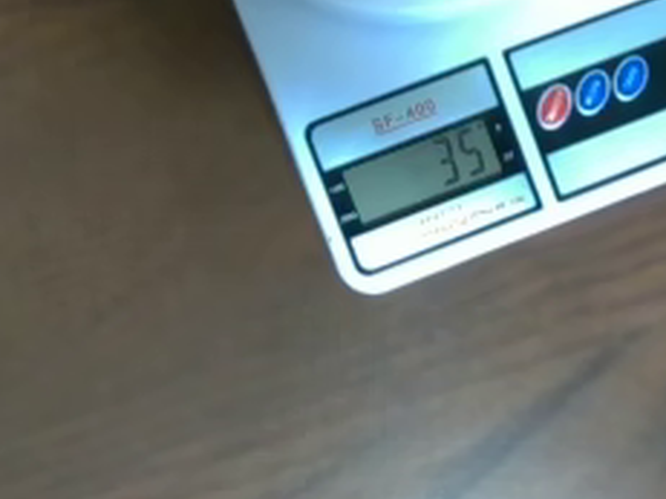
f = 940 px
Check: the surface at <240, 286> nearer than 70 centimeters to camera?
yes
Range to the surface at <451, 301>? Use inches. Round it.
approximately 13 inches
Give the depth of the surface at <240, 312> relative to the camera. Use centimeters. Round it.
approximately 33 centimeters
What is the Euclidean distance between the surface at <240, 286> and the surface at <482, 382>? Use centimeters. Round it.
approximately 9 centimeters
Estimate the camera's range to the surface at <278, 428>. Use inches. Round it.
approximately 13 inches
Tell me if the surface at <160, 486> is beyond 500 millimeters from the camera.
no
